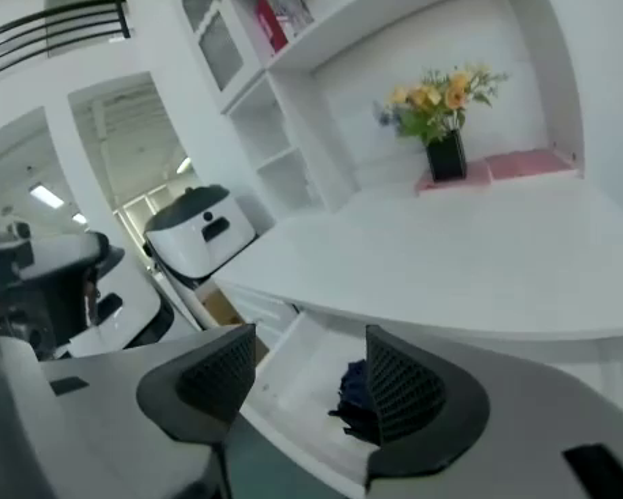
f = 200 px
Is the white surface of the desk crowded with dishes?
No, it isn't.

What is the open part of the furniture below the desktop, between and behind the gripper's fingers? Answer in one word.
Drawer

Find the depth of the point located at (355, 399). A rough figure will do.
about 10 in

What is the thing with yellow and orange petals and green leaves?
A bunch of flowers

